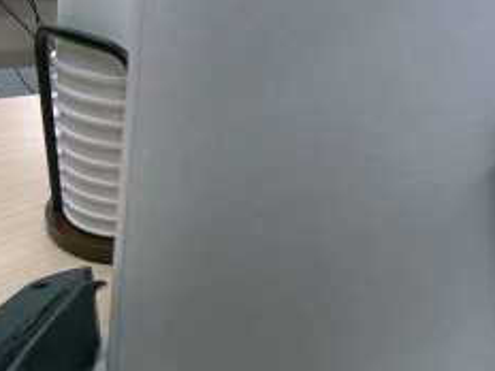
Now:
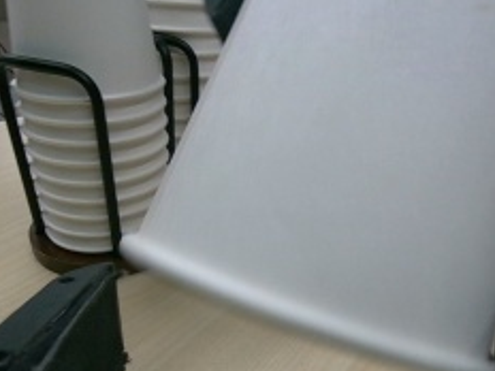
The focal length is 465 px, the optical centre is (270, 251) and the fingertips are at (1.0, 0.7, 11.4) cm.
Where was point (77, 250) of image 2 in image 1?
[91, 231]
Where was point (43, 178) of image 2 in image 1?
[69, 154]
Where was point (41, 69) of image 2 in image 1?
[83, 43]
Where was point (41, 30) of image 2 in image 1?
[89, 3]
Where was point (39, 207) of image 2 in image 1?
[60, 183]
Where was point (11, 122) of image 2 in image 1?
[45, 94]
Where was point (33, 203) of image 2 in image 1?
[54, 178]
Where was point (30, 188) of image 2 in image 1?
[54, 163]
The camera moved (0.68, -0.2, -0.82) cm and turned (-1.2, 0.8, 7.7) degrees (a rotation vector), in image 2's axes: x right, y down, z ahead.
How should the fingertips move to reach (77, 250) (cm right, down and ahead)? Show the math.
Match in image 1: (91, 231)
Lens distortion: small
Corrected for the turn = (91, 231) rotated by (1.2, -0.8, -7.7) degrees = (82, 246)
Disparity in x = 82 − 77 = 5 px, too small to triangulate
Estimated depth ≈ 28.9 cm
Right of the camera = (x − centre x) × depth ÷ focal length = (77 − 270) × 28.9 ÷ 465 = -12.0 cm
Down from the camera = (y − centre y) × depth ÷ focal length = (250 − 251) × 28.9 ÷ 465 = -0.1 cm
Offset = (right, down, depth) − fingertips = (-12.0, -0.1, 28.9) − (1.0, 0.7, 11.4) = (-13.0, -0.8, 17.5) cm
If I closed now, would that point be between the fingertips? no
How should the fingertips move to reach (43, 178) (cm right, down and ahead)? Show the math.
Match in image 1: (69, 154)
Lens distortion: small
Corrected for the turn = (69, 154) rotated by (1.2, -0.8, -7.7) degrees = (48, 172)
Disparity in y = 172 − 178 = -6 px, too small to triangulate
Estimated depth ≈ 27.1 cm
Right of the camera = (x − centre x) × depth ÷ focal length = (43 − 270) × 27.1 ÷ 465 = -13.2 cm
Down from the camera = (y − centre y) × depth ÷ focal length = (178 − 251) × 27.1 ÷ 465 = -4.3 cm
Offset = (right, down, depth) − fingertips = (-13.2, -4.3, 27.1) − (1.0, 0.7, 11.4) = (-14.2, -5.0, 15.7) cm
If I closed now, would that point be between the fingertips? no
